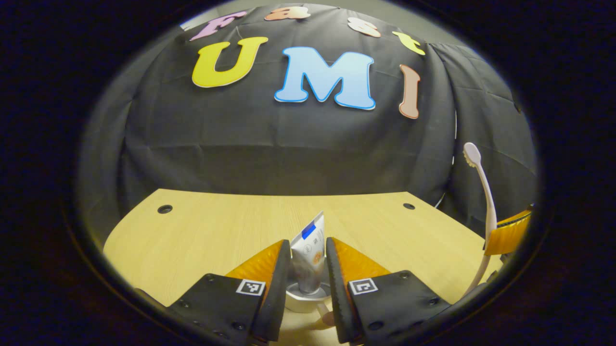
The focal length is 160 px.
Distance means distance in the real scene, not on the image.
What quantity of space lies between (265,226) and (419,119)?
2.567 feet

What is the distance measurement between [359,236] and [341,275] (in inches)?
12.58

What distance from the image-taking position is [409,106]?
50.9 cm

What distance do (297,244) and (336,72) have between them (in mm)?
601

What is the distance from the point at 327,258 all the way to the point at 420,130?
74.0 centimetres

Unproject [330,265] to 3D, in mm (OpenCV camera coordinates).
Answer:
(15, 68, 89)

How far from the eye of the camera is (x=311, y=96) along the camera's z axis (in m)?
0.465

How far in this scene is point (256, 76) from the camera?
405mm

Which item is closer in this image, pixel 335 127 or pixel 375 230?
pixel 375 230

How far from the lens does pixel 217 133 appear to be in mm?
467

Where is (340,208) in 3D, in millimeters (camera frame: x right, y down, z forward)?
(108, 114, 495)

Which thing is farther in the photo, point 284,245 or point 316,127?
point 316,127

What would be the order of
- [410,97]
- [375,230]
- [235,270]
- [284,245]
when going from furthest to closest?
[410,97], [375,230], [284,245], [235,270]

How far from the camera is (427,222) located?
41.1 cm

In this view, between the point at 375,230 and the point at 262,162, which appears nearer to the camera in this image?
the point at 375,230

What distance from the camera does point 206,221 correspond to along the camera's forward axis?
1.071 ft

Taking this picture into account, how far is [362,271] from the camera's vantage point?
0.074 metres

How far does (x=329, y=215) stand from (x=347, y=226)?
72 mm

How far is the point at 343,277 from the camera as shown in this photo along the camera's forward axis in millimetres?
71

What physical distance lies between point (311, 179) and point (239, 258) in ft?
1.324

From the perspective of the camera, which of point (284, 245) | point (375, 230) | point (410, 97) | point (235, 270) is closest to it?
point (235, 270)

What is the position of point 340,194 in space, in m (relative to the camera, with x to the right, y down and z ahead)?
(0.132, 0.077, 0.620)

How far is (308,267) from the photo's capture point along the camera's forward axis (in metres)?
0.109
